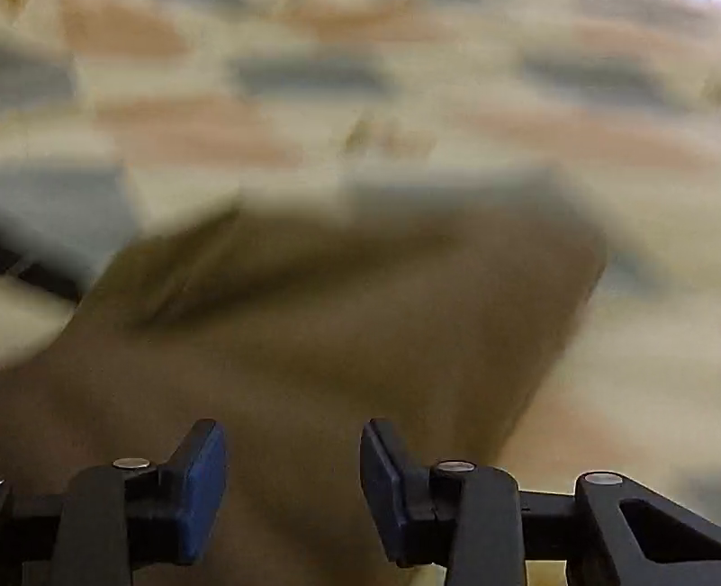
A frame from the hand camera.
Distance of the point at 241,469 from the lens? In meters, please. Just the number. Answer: 0.194
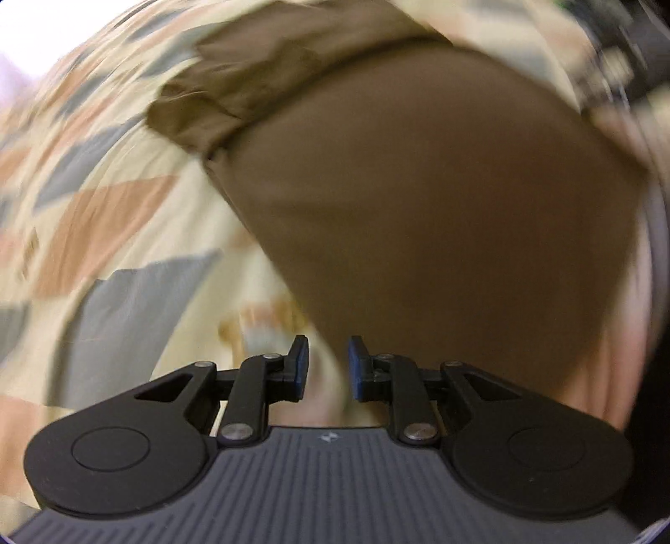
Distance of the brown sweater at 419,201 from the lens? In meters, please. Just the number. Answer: 0.193
